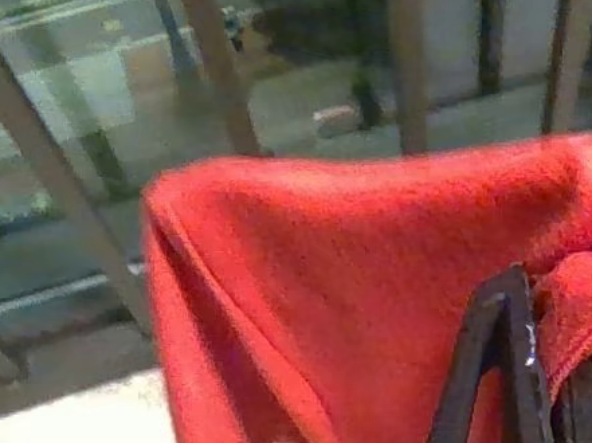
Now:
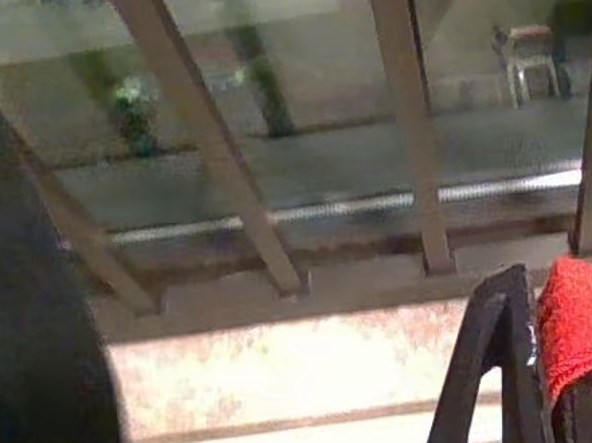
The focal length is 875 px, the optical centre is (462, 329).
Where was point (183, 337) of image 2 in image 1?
out of view
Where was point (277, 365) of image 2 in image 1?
out of view
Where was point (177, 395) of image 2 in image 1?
out of view
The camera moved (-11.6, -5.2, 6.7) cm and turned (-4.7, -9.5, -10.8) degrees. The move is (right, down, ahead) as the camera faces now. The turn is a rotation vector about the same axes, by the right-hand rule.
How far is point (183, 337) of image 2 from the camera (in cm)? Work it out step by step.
Same point in image 1: out of view, so can't triangulate
Depth by eye: about 81.2 cm
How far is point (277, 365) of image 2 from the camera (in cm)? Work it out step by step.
Same point in image 1: out of view, so can't triangulate
Depth by eye: about 80.4 cm
